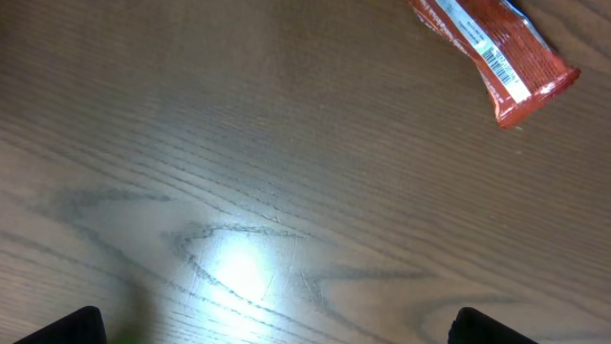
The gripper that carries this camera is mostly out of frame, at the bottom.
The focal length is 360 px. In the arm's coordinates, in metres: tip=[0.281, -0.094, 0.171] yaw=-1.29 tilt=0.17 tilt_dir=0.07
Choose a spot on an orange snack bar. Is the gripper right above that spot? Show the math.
Orange snack bar: pixel (526, 75)
Where the gripper would land: (265, 175)
Offset right in the image ≈ 0.173 m
Offset up in the image ≈ 0.072 m
Image right, in the arm's axes = (cos(yaw), sin(yaw)) = (cos(-1.29), sin(-1.29)) = (0.277, -0.961)
Image up, in the arm's axes = (-sin(yaw), cos(yaw)) = (0.961, 0.277)
Move = offset right · image right + offset up · image up = 0.173 · (0.277, -0.961) + 0.072 · (0.961, 0.277) = (0.117, -0.146) m
Goal = tip + move = (0.281, -0.094) + (0.117, -0.146) = (0.398, -0.240) m
Length of the move = √(0.117² + (-0.146)²) = 0.187 m
Lined up (within 0.02 m)? 0.187 ≥ 0.02, so no
